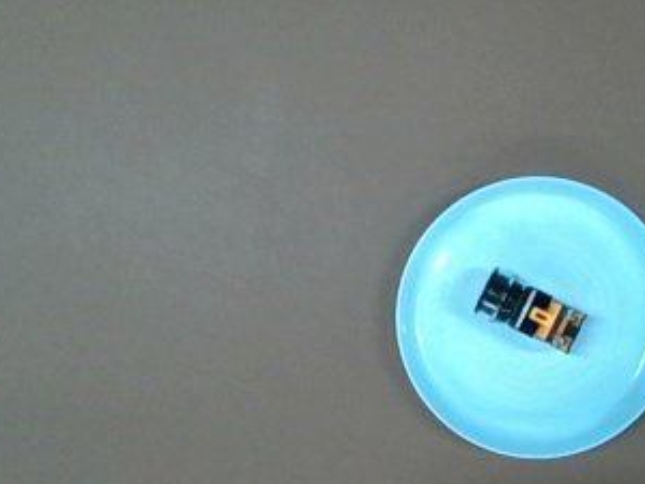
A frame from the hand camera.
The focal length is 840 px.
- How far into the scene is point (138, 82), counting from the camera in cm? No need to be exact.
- It's 61 centimeters away.
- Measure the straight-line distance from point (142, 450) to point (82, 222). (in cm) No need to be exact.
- Somewhere around 16 centimeters.
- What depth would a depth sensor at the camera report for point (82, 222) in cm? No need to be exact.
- 61 centimeters.
